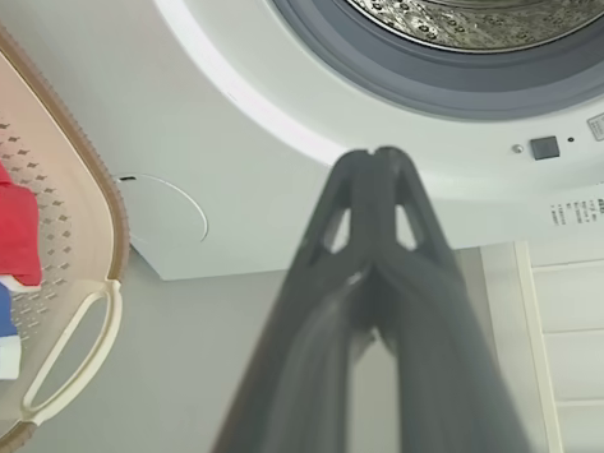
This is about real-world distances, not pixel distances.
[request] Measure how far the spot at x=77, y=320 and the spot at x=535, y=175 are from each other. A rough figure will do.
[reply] 15in.
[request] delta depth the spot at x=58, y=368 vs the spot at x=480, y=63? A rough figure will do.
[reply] 4in.
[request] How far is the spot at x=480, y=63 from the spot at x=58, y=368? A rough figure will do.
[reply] 18in.
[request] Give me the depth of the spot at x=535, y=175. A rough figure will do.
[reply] 21in.
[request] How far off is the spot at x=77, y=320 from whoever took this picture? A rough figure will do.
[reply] 20in.
